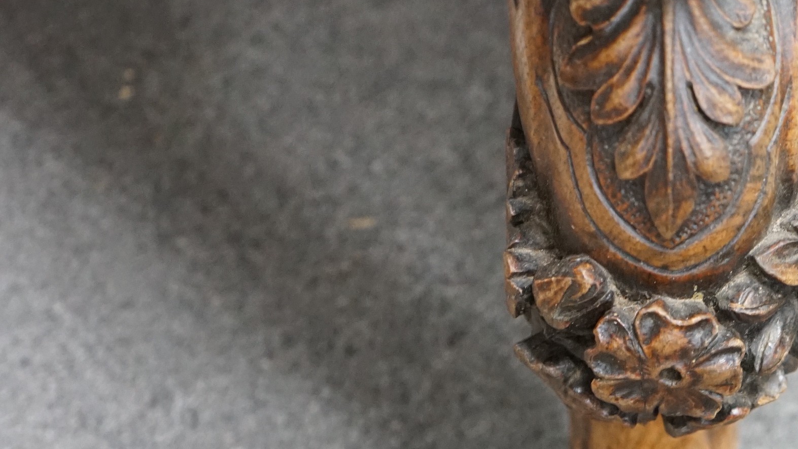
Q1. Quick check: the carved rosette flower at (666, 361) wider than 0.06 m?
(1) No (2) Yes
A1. (1) No

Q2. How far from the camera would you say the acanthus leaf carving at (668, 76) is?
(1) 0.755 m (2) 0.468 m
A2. (1) 0.755 m

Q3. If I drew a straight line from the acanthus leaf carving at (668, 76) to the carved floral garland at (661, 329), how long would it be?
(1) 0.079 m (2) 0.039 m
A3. (1) 0.079 m

